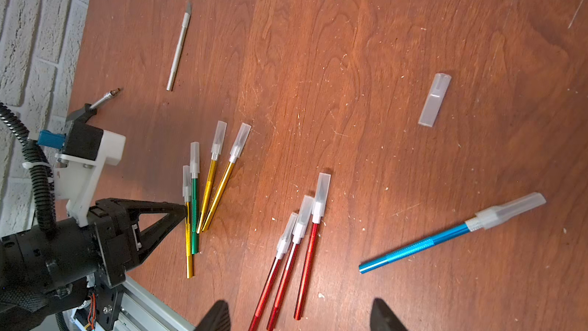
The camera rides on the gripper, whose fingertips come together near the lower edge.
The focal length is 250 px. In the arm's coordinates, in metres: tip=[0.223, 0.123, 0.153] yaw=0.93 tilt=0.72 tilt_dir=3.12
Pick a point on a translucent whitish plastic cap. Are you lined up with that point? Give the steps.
Translucent whitish plastic cap: pixel (323, 179)
Spot straight below the gripper: (376, 250)
Gap right in the picture: about -0.050 m
Gap up in the picture: about 0.062 m
Picture right, in the arm's axes = (cos(yaw), sin(yaw)) = (cos(0.93), sin(0.93)) = (0.598, 0.802)
Picture up, in the arm's axes = (-sin(yaw), cos(yaw)) = (-0.802, 0.598)
Move = gap right * picture right + gap up * picture up = -0.050 * (0.598, 0.802) + 0.062 * (-0.802, 0.598) = (-0.080, -0.003) m
Target = tip + move = (0.223, 0.123) + (-0.080, -0.003) = (0.143, 0.120) m
Distance to move = sqrt((-0.080)^2 + (-0.003)^2) = 0.080 m
Lined up (within 0.02 m)? 0.080 >= 0.02, so no
